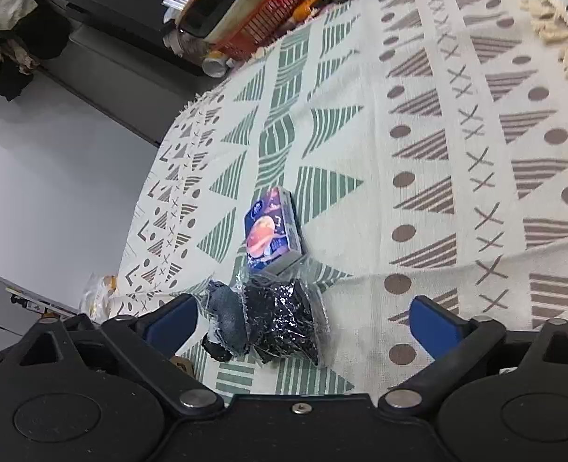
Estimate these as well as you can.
At what distance from the camera does point x=441, y=322 appear (centimeters)? Leave out the unit. 10.0
At what distance from the camera does point x=561, y=247 appear (centimeters)? Leave out the unit. 14.9
At what distance from the camera does point x=311, y=359 appear (centimeters)? Leave out the unit. 22.9
At what distance from the camera does point x=96, y=224 appear (centimeters)? Leave out the unit. 141.7
At what distance from the camera does point x=512, y=277 appear (centimeters)? Leave out the unit. 16.7
At what distance from the camera does point x=522, y=188 appear (centimeters)? Leave out the unit. 18.5
How far off is point x=300, y=178 from whoever took this picture (centimeters)? Leave out the unit. 32.6
For the log: distance between point x=512, y=277 and point x=522, y=188 (centimeters)? Leave out the unit. 6.1
